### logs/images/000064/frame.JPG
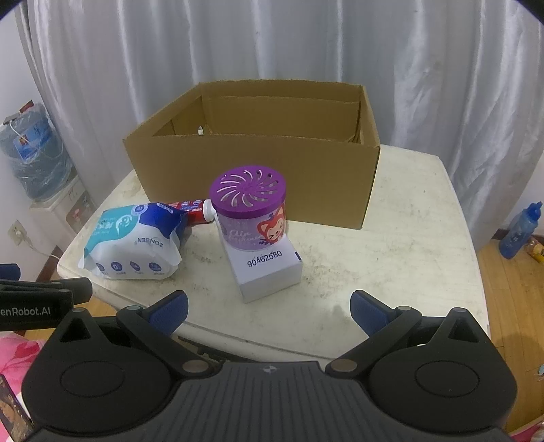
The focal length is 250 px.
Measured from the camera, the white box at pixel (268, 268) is 22.8 cm away.
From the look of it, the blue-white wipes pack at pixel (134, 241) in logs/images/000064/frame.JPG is 23.6 cm from the camera.
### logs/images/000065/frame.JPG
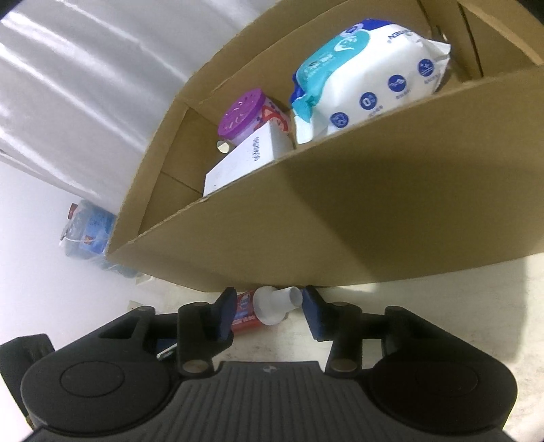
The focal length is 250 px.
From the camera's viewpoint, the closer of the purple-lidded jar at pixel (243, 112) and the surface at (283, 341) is the surface at (283, 341).
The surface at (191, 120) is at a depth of 30.1 cm.
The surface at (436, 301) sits 11.5 cm from the camera.
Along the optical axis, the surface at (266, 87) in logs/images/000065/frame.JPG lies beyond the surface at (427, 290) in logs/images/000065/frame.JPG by 17.2 cm.
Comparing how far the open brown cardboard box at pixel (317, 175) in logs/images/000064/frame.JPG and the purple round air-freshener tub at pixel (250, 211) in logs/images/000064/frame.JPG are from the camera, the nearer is the purple round air-freshener tub.
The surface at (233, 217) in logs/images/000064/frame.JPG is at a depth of 21.1 cm.
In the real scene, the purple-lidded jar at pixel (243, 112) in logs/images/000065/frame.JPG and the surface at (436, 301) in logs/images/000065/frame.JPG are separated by 25.8 cm, point to point.
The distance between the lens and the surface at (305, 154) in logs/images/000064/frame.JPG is 24.7 cm.
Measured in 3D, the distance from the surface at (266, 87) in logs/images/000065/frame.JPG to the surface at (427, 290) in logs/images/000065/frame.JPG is 29.3 cm.
